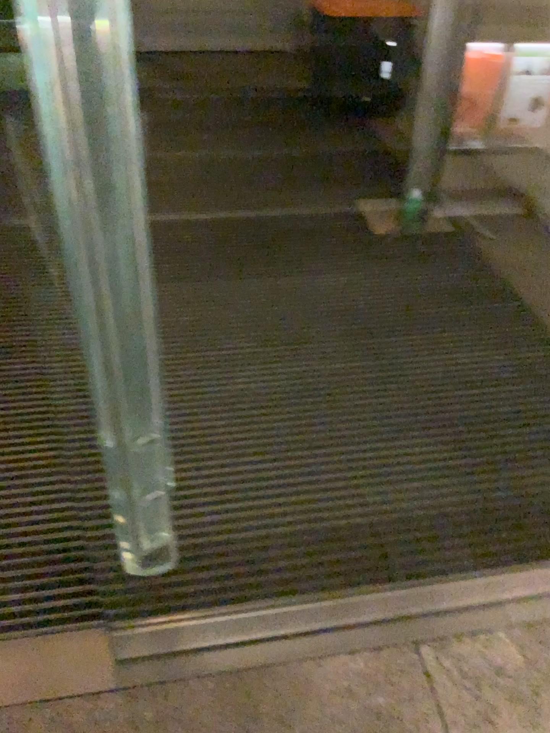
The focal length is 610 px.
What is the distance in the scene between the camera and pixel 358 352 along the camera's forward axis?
7.18 ft

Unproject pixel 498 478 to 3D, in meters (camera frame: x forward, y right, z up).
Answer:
(1.74, 0.64, -0.34)

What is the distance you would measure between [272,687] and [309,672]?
8 centimetres

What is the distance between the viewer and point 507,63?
136 inches

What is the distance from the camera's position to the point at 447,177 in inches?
139

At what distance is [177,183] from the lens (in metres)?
3.32

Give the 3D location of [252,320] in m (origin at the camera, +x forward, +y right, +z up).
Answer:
(2.32, -0.08, 0.14)

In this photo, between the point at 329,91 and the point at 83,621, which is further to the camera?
the point at 329,91

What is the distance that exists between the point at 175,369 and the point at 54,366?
1.28ft

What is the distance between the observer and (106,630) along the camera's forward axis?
1328 millimetres

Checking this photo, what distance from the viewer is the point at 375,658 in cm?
131

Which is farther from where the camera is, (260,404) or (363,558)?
(260,404)

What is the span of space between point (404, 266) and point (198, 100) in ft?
8.96

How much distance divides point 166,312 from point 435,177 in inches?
57.7

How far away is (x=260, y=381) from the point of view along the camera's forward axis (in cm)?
204

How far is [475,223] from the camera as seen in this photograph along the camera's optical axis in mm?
3031

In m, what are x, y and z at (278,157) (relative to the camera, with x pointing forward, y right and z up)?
(3.70, 0.02, 1.21)

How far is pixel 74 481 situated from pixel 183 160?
245cm

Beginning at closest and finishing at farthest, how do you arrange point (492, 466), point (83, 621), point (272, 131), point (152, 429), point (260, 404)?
point (152, 429) → point (83, 621) → point (492, 466) → point (260, 404) → point (272, 131)

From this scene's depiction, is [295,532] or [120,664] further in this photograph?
[295,532]

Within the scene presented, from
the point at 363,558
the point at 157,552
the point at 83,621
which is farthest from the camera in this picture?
the point at 363,558

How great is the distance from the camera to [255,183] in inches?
133

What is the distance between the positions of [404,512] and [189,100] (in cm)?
395
